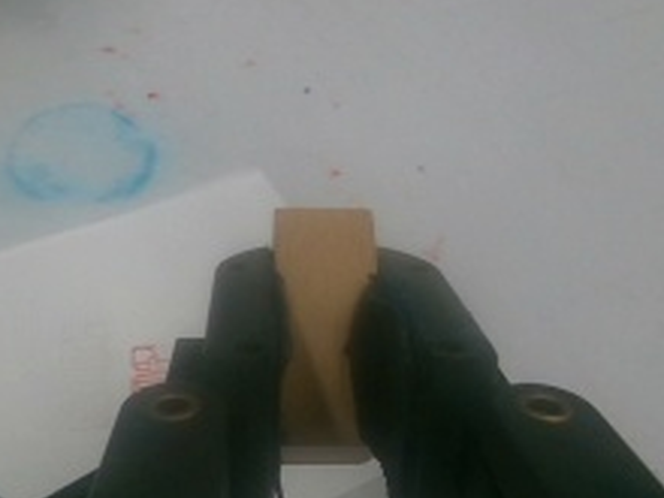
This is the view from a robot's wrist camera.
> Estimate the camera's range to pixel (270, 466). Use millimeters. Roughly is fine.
77 mm
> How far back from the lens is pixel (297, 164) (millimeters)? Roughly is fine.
228 mm
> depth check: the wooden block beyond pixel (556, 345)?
nope
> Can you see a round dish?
nope
